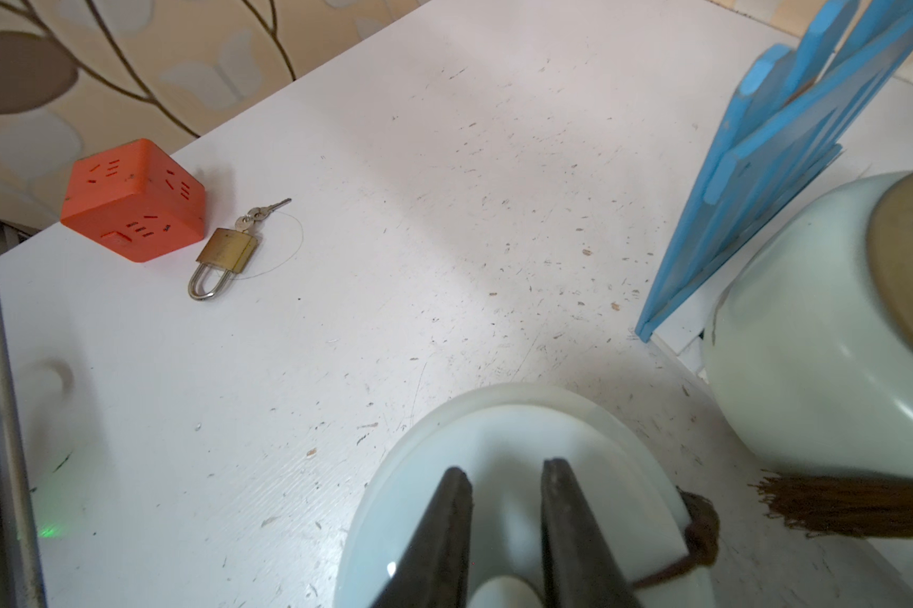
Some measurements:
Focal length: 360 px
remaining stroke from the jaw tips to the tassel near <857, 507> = 1.8 centimetres
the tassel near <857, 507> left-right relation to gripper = Right
